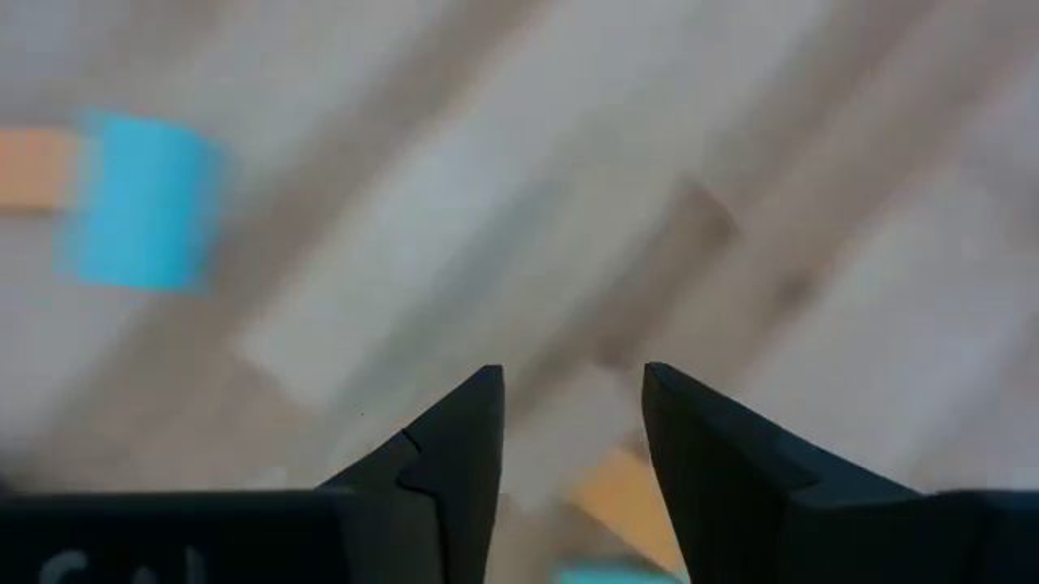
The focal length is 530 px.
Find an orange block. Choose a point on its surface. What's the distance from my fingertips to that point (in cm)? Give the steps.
Where the fingertips would meet: at (573, 389), depth: about 11.0 cm
Orange block: at (38, 151), depth: about 19.8 cm
Ahead = object depth - fingertip depth = 19.8 - 11.0 = 8.8 cm
Right of the fingertips: about -19.5 cm
Down from the fingertips: about -7.5 cm
Straight-line distance = sqrt(ahead^2 + right^2 + down^2) = sqrt(8.8^2 + (-19.5)^2 + (-7.5)^2) = 22.7 cm
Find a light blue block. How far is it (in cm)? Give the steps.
Position in the image: (150, 163)
Edge pixels: (135, 285), (155, 121)
Apparent span = sqrt((155 - 135)^2 + (285 - 121)^2) = 165 px
True span: about 6.0 cm
Depth = focal length * true span / apparent span = 530 * 6.0 / 165 = 19.3 cm
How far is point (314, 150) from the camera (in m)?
0.221
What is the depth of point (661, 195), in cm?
23.3
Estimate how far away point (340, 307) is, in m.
0.224
